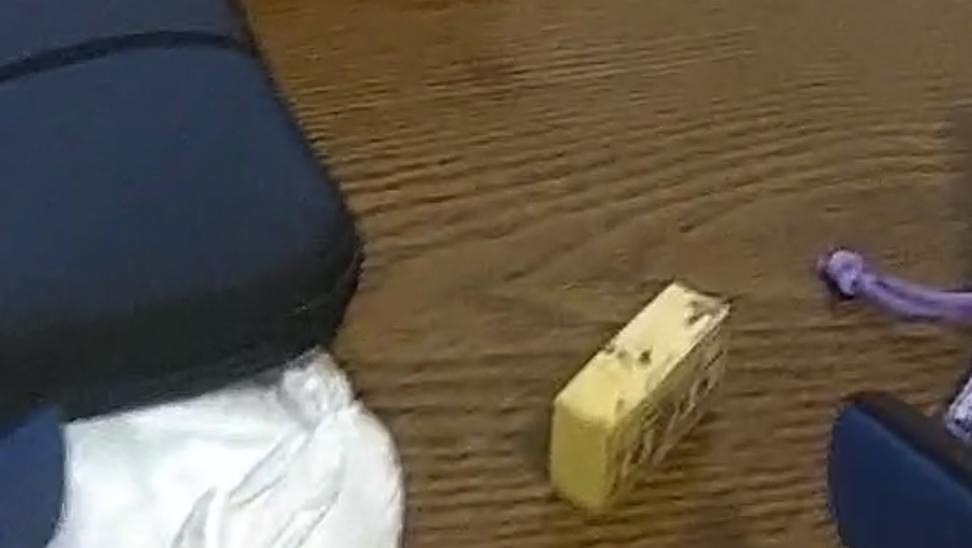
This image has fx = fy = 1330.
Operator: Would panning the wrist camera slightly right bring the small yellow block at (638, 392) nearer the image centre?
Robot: yes
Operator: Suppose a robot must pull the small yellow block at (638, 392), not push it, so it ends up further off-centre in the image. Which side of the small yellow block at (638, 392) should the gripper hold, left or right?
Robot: right
